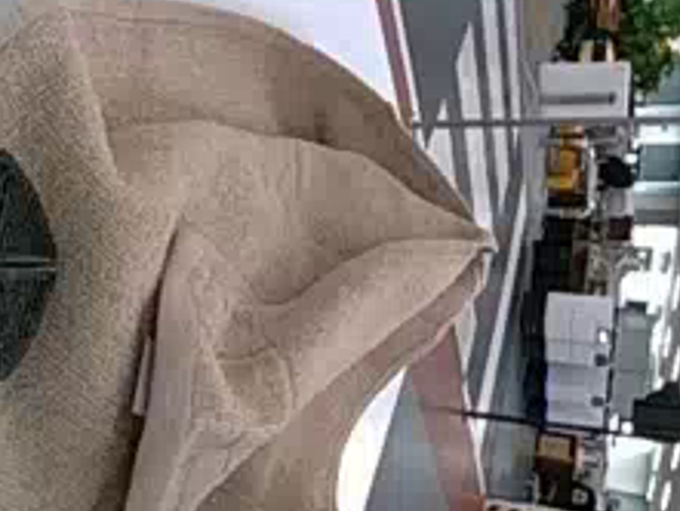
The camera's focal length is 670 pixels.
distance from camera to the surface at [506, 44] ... 5.86 metres
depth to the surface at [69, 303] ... 0.20 metres
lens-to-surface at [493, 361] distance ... 6.61 metres
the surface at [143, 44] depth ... 0.26 metres
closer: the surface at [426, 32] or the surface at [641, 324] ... the surface at [426, 32]
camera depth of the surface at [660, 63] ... 9.71 metres
